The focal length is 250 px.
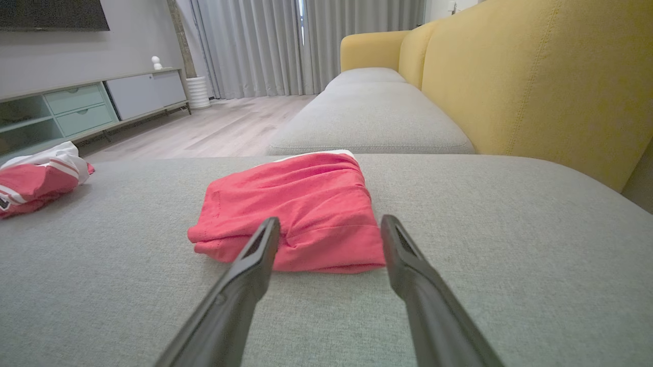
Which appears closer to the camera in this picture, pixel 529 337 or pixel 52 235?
pixel 529 337

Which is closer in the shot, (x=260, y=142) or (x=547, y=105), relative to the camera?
(x=547, y=105)

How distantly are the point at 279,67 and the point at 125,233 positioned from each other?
151.48 inches

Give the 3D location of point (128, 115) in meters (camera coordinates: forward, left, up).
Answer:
(2.130, 1.725, 0.765)

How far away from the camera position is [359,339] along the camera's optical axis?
17.3 cm

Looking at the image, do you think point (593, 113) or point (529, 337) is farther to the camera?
point (593, 113)

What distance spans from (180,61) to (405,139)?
3653 mm

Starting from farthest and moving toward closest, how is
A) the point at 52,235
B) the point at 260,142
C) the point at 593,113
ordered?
1. the point at 260,142
2. the point at 593,113
3. the point at 52,235

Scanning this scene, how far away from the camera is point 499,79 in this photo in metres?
0.561

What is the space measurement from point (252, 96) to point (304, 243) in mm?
4126

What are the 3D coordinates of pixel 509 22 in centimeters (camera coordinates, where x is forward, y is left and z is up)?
(53.2, -40.4, 40.2)

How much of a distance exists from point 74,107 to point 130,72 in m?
1.032

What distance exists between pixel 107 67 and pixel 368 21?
290.9cm

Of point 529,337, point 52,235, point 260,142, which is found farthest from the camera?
point 260,142

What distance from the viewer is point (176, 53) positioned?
307.9 cm

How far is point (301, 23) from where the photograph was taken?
3243mm

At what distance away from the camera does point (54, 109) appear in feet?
5.280

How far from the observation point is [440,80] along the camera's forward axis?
106.7 cm

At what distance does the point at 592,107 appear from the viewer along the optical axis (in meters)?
0.459

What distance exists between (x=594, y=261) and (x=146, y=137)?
9.150 ft

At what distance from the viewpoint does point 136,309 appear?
20.3cm

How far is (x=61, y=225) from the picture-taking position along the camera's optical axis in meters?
0.309

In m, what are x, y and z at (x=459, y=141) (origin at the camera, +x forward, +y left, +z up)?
(0.618, -0.328, 0.154)
